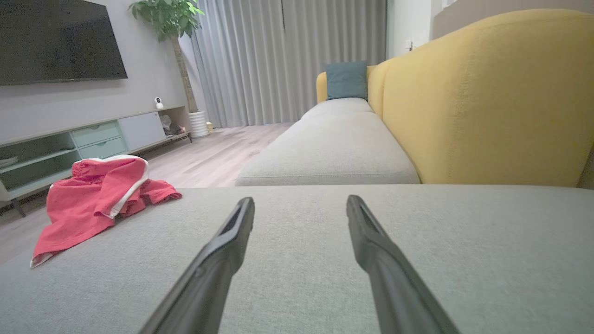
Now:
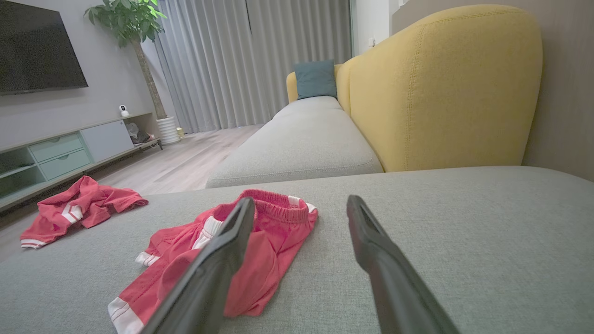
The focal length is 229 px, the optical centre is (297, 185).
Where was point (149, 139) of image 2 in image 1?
[180, 131]
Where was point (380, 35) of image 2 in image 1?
[419, 37]
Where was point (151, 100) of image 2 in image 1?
[185, 94]
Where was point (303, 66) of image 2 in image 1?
[335, 66]
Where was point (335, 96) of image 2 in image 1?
[365, 98]
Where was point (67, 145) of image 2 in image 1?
[105, 132]
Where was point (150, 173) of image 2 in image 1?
[179, 164]
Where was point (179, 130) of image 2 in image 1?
[208, 124]
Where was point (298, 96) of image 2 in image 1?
[327, 97]
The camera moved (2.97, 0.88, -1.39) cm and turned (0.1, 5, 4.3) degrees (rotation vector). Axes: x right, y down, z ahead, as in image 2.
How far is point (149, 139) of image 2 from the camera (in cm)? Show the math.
Same point in image 1: (180, 131)
Lens distortion: small
Corrected for the turn = (180, 131) rotated by (-0.1, -5, -4.3) degrees = (150, 139)
Disparity in x = 150 - 149 = 1 px, too small to triangulate
Depth by eye ≈ 284.5 cm
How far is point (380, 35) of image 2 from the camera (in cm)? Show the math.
Same point in image 1: (419, 37)
Lens distortion: small
Corrected for the turn = (419, 37) rotated by (-0.1, -5, -4.3) degrees = (384, 36)
Disparity in x = 384 - 380 = 4 px, too small to triangulate
Depth by eye ≈ 180.7 cm
